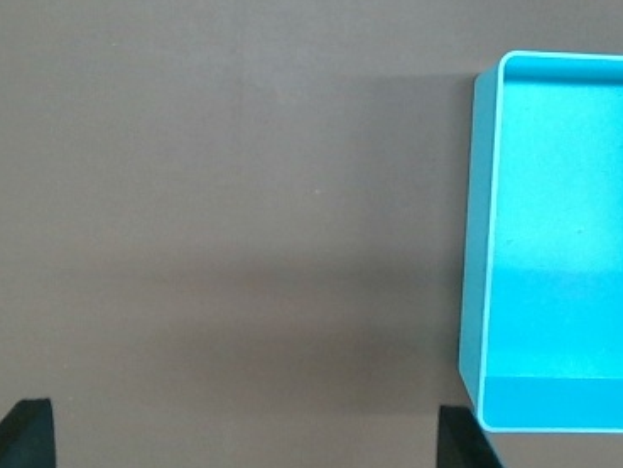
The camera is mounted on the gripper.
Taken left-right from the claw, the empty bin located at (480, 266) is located 7.0 inches to the right.
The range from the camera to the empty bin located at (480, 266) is 22.5 inches.
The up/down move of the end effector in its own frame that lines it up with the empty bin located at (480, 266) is 2.4 inches down.
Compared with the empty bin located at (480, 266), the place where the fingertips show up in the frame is lower.
